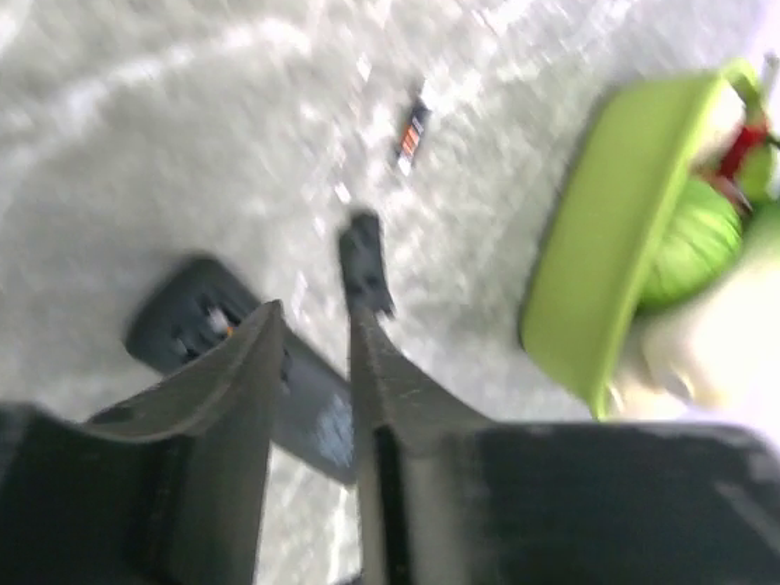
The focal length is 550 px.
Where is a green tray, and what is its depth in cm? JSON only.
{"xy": [627, 178], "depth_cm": 36.6}
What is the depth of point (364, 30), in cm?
23.5
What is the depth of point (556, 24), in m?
0.34
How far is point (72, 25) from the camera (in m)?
0.16
